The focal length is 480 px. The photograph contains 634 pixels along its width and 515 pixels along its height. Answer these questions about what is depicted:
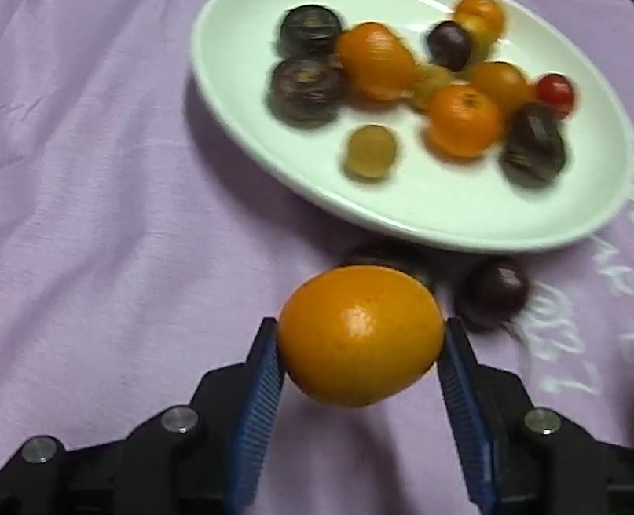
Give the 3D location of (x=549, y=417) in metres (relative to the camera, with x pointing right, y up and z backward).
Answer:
(0.041, -0.030, -0.077)

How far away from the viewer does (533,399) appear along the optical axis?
17.5cm

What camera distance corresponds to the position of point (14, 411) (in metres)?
0.140

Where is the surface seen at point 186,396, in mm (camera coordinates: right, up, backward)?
(-45, -48, -158)

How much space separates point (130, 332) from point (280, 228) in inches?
2.99

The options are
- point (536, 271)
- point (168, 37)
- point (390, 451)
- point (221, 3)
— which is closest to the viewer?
point (390, 451)

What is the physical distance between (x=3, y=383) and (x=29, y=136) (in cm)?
12.7

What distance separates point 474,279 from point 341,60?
12.7 cm

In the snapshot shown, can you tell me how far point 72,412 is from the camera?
146 mm

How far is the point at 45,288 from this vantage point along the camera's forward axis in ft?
0.554

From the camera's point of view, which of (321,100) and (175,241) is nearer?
(175,241)

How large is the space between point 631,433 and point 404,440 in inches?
4.09

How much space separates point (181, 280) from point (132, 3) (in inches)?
8.78

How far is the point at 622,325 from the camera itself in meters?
0.198

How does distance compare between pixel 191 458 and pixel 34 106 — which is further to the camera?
pixel 34 106

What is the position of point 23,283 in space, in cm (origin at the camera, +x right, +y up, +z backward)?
(-11.8, -1.3, -16.8)

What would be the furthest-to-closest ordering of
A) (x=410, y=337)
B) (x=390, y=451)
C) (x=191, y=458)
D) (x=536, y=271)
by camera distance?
(x=536, y=271) > (x=390, y=451) > (x=410, y=337) > (x=191, y=458)

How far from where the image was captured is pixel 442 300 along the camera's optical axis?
0.195m

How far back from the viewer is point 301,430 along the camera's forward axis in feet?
0.516

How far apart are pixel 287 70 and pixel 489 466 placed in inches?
7.83

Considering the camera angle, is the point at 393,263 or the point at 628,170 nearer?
the point at 393,263

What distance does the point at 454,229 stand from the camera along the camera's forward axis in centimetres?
20.9

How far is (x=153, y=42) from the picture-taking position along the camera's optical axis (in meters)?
0.259
